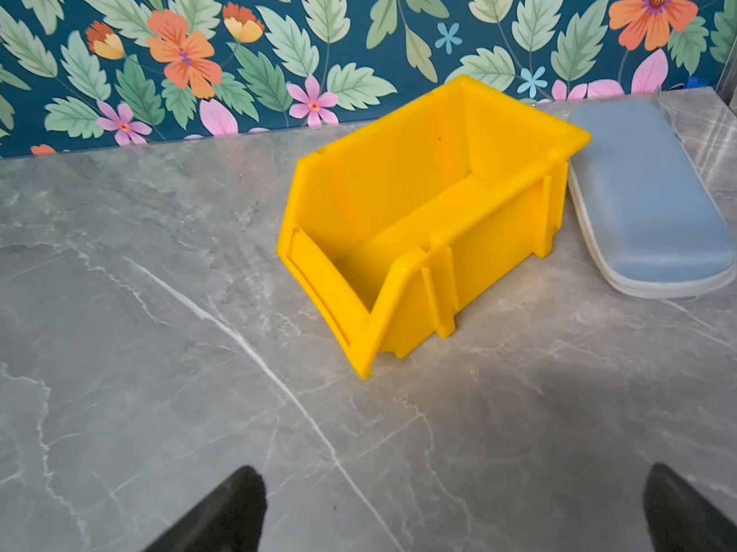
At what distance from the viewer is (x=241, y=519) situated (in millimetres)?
94

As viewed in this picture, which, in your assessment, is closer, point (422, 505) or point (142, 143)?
point (422, 505)

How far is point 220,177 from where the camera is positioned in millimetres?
419

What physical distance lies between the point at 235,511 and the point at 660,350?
21.5 cm

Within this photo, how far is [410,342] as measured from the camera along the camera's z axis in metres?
0.227

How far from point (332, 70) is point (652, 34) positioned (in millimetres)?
330

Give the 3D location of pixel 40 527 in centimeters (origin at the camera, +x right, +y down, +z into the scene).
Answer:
(-16.3, 12.1, 24.1)

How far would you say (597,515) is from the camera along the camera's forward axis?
0.157 m

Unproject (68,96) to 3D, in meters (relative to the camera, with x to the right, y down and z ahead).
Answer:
(-0.332, -0.193, 0.514)

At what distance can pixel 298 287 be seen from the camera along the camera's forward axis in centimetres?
29.8

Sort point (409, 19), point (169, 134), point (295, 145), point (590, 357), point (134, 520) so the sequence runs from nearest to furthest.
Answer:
point (590, 357) < point (134, 520) < point (409, 19) < point (295, 145) < point (169, 134)

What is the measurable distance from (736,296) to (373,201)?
24.4cm

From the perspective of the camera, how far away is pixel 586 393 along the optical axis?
18.9 centimetres

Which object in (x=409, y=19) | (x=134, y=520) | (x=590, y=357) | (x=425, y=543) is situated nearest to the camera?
(x=425, y=543)

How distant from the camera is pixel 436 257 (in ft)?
0.602

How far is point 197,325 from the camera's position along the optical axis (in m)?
0.301

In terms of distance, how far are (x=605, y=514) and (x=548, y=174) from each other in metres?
0.160

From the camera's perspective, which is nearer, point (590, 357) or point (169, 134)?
point (590, 357)

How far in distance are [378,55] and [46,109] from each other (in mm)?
402

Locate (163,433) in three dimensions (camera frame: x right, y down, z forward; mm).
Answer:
(-114, 85, 253)

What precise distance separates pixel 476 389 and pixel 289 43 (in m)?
0.376

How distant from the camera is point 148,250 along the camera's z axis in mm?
372
